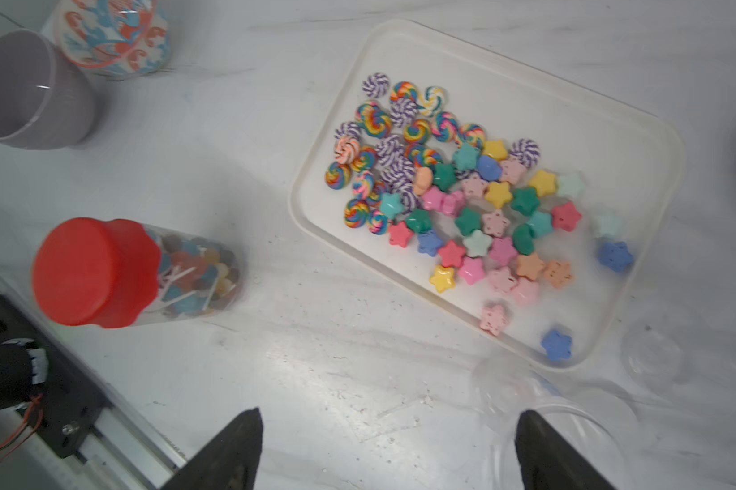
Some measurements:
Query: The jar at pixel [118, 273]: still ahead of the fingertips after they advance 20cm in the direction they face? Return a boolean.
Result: False
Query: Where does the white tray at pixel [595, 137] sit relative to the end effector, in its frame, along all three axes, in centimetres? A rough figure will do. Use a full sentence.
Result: Your fingertips get to the white tray at pixel [595, 137] if you move the hand 19cm right, 6cm up and 23cm forward.
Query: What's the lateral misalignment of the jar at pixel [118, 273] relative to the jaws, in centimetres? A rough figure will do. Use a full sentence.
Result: The lateral move that lines the hand up with the jar at pixel [118, 273] is 17cm left.
